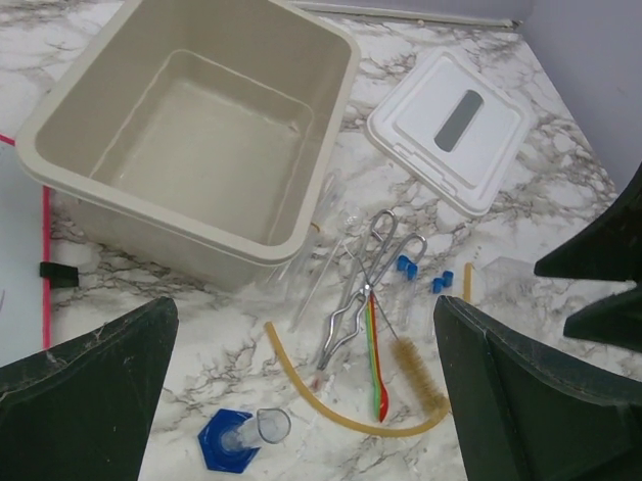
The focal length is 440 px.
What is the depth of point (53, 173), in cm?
29.8
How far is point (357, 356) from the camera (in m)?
0.48
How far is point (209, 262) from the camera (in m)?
0.38
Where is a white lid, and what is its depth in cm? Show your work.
Location: (450, 127)
Edge pixels: (399, 84), (505, 169)
Size in pixels = √((505 − 399)² + (169 − 84)²) = 136 px
Real size ≈ 20.8 cm
Depth = focal length × real size ÷ size in pixels = 440 × 20.8 ÷ 136 = 67.3 cm
